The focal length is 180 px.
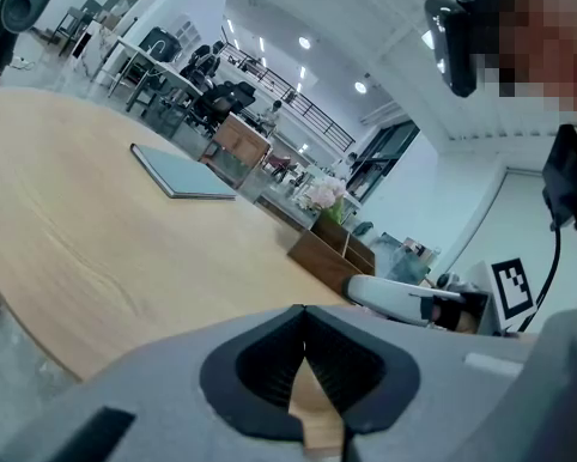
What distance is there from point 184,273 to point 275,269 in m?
0.155

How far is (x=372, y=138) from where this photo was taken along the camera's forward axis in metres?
4.690

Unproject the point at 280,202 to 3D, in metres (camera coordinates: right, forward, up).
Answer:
(-0.107, 2.386, 0.377)

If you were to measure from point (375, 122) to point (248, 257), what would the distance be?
594.9 centimetres

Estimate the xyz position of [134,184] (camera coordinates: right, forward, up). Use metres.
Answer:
(-0.212, 0.203, 0.058)

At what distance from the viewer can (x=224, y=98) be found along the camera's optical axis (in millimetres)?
2343

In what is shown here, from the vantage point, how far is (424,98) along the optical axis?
6.105ft

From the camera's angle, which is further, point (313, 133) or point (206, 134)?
point (313, 133)

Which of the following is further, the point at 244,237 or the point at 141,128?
the point at 141,128

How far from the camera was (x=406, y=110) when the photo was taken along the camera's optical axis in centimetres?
209.2

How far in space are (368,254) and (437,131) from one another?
3.243m

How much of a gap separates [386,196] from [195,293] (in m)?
3.829

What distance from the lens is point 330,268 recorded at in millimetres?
369

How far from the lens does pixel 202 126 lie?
96.08 inches

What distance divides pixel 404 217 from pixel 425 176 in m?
0.876

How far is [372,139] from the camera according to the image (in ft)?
15.437

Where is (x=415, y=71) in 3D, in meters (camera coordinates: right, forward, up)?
(1.699, 1.533, 2.135)

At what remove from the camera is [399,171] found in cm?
329.9

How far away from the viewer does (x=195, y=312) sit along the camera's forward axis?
0.141 m

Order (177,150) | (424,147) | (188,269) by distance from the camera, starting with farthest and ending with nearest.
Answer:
(424,147) > (177,150) > (188,269)

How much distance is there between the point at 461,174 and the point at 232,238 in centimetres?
309.1

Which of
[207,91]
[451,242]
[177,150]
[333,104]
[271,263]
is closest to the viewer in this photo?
[271,263]

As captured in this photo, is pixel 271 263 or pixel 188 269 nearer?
pixel 188 269
